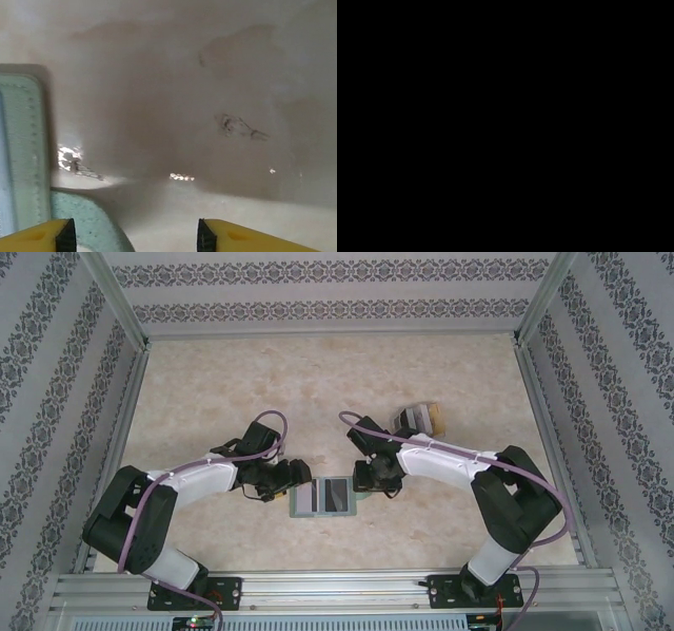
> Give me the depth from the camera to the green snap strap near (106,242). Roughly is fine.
4 inches
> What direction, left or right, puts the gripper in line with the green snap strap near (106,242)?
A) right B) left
B) left
